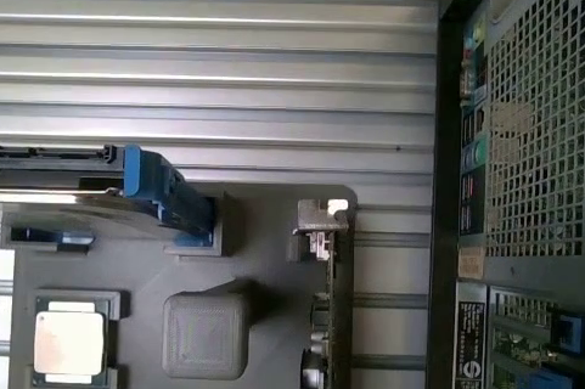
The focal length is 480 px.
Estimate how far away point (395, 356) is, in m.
0.306
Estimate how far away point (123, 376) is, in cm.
30.2
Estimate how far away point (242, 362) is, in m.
0.165
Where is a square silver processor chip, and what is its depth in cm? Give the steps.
Location: (68, 337)
Edges: (69, 311), (69, 382)
Apparent size = 382 - 311 = 71 px
Actual size ≈ 4.3 cm
Distance = focal length × actual size / apparent size = 480 × 4.3 / 71 = 29.1 cm
